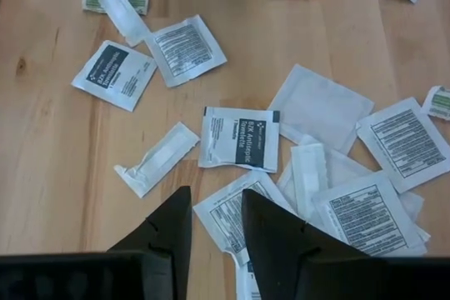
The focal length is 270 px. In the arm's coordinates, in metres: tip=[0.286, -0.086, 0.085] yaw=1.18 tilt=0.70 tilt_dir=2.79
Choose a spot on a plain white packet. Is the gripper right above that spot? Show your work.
Plain white packet: pixel (322, 108)
Where the gripper would land: (213, 220)
Gap right in the picture ≈ 0.083 m
Gap up in the picture ≈ 0.081 m
Picture right, in the arm's axes = (cos(yaw), sin(yaw)) = (cos(1.18), sin(1.18)) = (0.381, 0.925)
Picture up, in the arm's axes = (-sin(yaw), cos(yaw)) = (-0.925, 0.381)
Move = gap right * picture right + gap up * picture up = 0.083 * (0.381, 0.925) + 0.081 * (-0.925, 0.381) = (-0.043, 0.108) m
Target = tip + move = (0.286, -0.086) + (-0.043, 0.108) = (0.243, 0.022) m
Length of the move = sqrt((-0.043)^2 + 0.108^2) = 0.116 m
Lined up (within 0.02 m)? 0.116 >= 0.02, so no
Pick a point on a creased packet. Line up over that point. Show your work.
Creased packet: pixel (239, 144)
Where the gripper would land: (213, 220)
Gap right in the picture ≈ 0.020 m
Gap up in the picture ≈ 0.054 m
Picture right, in the arm's axes = (cos(yaw), sin(yaw)) = (cos(1.18), sin(1.18)) = (0.381, 0.925)
Picture up, in the arm's axes = (-sin(yaw), cos(yaw)) = (-0.925, 0.381)
Move = gap right * picture right + gap up * picture up = 0.020 * (0.381, 0.925) + 0.054 * (-0.925, 0.381) = (-0.042, 0.039) m
Target = tip + move = (0.286, -0.086) + (-0.042, 0.039) = (0.244, -0.047) m
Length of the move = sqrt((-0.042)^2 + 0.039^2) = 0.057 m
Already lined up (within 0.02 m)? 0.057 >= 0.02, so no
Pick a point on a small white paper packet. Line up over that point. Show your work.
Small white paper packet: pixel (398, 133)
Where the gripper would land: (213, 220)
Gap right in the picture ≈ 0.133 m
Gap up in the picture ≈ 0.059 m
Picture right, in the arm's axes = (cos(yaw), sin(yaw)) = (cos(1.18), sin(1.18)) = (0.381, 0.925)
Picture up, in the arm's axes = (-sin(yaw), cos(yaw)) = (-0.925, 0.381)
Move = gap right * picture right + gap up * picture up = 0.133 * (0.381, 0.925) + 0.059 * (-0.925, 0.381) = (-0.004, 0.146) m
Target = tip + move = (0.286, -0.086) + (-0.004, 0.146) = (0.282, 0.060) m
Length of the move = sqrt((-0.004)^2 + 0.146^2) = 0.146 m
Already lined up (within 0.02 m)? 0.146 >= 0.02, so no
